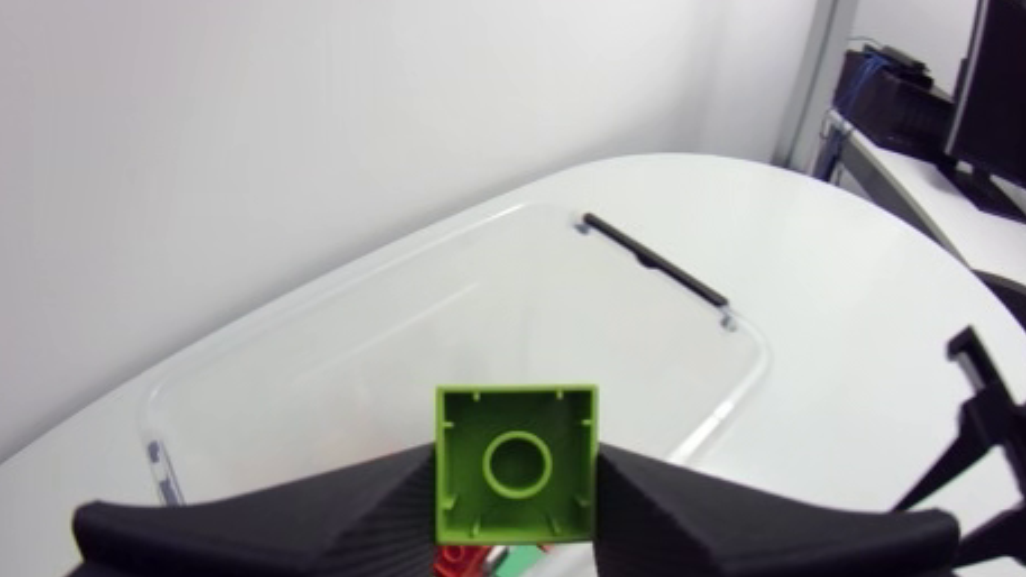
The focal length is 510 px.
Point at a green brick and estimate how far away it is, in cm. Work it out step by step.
Pixel: (517, 463)
Opposite edges: (516, 387), (516, 544)
Apparent span = 544 - 387 = 157 px
Physical span ≈ 3.2 cm
Distance = focal length * physical span / apparent span = 510 * 3.2 / 157 = 10.4 cm
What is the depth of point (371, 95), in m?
0.471
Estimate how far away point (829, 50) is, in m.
0.659
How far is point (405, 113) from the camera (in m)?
0.514
